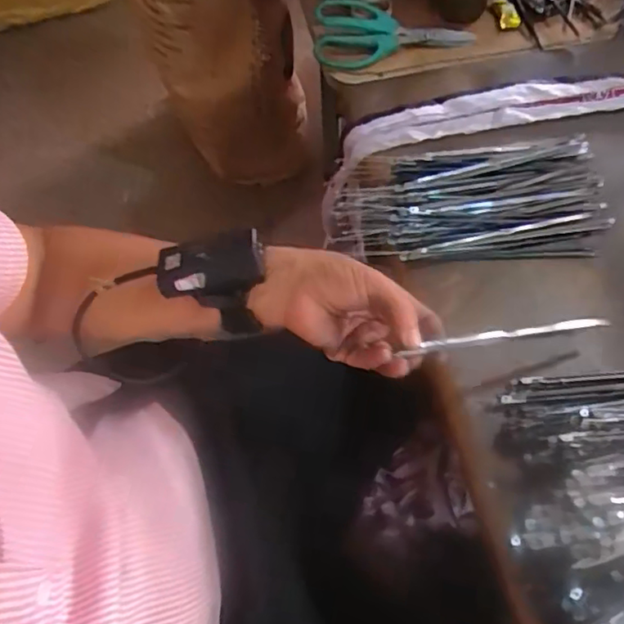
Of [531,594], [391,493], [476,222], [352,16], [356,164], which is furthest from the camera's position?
[391,493]

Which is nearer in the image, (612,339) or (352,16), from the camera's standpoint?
(612,339)

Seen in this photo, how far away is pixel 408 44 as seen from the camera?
654mm

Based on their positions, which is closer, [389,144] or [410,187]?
[410,187]

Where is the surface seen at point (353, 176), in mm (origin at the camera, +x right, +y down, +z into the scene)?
(42, -137, 575)

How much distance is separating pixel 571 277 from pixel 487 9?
14.57 inches

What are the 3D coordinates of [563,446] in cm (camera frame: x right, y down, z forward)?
(17.6, 9.4, 39.5)

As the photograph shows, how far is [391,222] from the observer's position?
519 millimetres

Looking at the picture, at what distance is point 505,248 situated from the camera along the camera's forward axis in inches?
20.44

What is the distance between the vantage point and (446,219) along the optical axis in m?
0.517

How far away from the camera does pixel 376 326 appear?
1.392ft

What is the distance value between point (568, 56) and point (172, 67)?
751 millimetres

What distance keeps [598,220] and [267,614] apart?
47.4 cm

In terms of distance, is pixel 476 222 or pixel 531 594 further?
pixel 476 222

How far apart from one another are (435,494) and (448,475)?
4.3cm

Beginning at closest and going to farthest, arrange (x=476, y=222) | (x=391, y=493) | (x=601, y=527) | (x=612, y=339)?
(x=601, y=527), (x=612, y=339), (x=476, y=222), (x=391, y=493)

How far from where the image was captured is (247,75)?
3.564ft

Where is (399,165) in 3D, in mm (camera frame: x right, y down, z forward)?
(84, -140, 546)

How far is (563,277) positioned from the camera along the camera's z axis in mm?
501

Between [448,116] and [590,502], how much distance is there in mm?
398

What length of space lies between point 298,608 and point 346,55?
583 millimetres

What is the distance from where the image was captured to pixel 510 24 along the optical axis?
0.664 meters

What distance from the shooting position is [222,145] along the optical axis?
131.7cm
